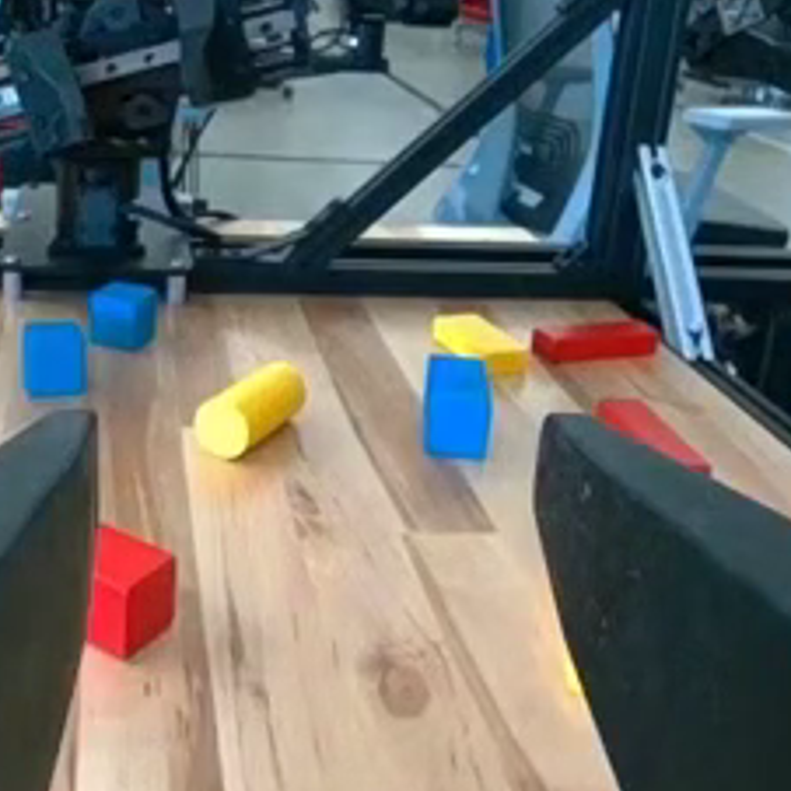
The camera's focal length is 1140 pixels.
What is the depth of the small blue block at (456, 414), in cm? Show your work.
Physical size: about 5.1 cm
Edge pixels: (456, 358), (456, 456)
Size in pixels = 456 - 358 = 98 px
Distance = focal length * physical size / size in pixels = 1140 * 5.1 / 98 = 59.3 cm
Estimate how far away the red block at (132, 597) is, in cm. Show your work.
Physical size: about 3.9 cm
Edge pixels: (126, 657), (138, 542)
Size in pixels = sqrt((138 - 126)^2 + (657 - 542)^2) = 116 px
Distance = focal length * physical size / size in pixels = 1140 * 3.9 / 116 = 38.3 cm
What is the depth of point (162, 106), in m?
0.621
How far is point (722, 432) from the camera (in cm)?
60.8
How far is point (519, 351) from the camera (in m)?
0.673
